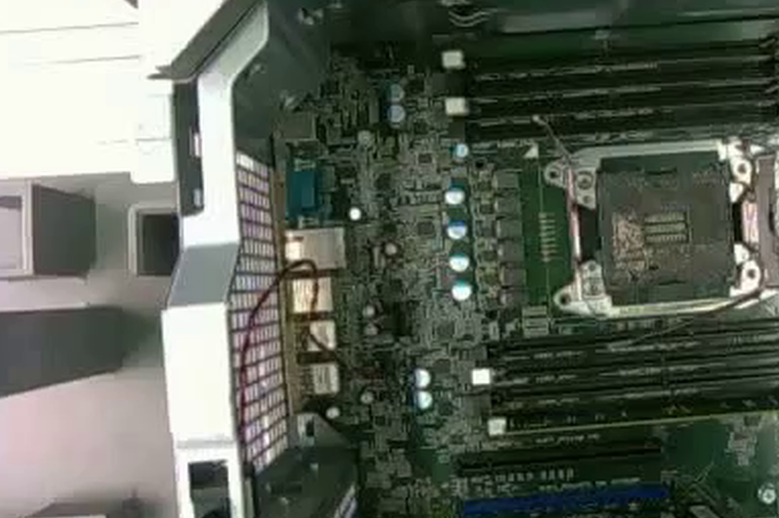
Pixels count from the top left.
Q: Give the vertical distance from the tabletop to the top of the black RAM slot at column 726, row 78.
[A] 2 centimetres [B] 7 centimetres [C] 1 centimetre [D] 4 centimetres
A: A
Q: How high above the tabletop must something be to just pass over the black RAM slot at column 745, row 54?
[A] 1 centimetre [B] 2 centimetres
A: B
